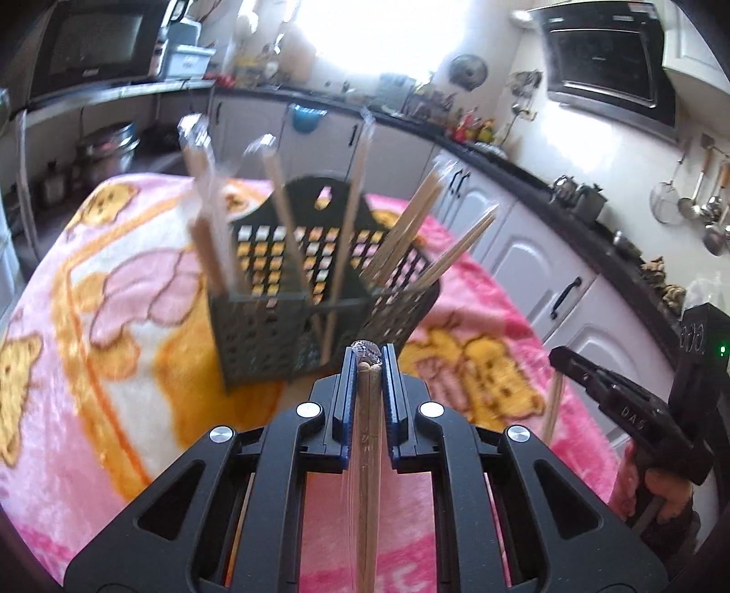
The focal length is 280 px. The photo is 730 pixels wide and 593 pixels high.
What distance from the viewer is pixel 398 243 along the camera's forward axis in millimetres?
256

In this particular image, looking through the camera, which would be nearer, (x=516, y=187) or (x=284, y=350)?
(x=284, y=350)

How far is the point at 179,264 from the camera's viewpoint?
0.30 meters

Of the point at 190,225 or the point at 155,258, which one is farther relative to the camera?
the point at 155,258

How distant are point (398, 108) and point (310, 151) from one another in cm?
81.0

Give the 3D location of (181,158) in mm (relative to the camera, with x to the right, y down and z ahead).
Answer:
(-852, -614, 1001)

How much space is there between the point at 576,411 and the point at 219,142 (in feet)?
5.84

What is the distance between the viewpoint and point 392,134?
134.5 centimetres

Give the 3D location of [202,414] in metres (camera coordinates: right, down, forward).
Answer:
(-0.132, 0.101, 0.186)

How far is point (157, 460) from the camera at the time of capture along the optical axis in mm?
139

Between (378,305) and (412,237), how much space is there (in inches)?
3.14

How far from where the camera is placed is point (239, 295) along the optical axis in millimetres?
158

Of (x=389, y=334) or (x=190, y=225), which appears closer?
(x=190, y=225)

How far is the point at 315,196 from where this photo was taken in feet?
0.68

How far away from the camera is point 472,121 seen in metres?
1.46

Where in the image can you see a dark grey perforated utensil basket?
[320, 315]

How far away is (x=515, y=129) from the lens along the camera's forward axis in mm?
1468

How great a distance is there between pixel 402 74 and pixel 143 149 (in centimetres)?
169.8
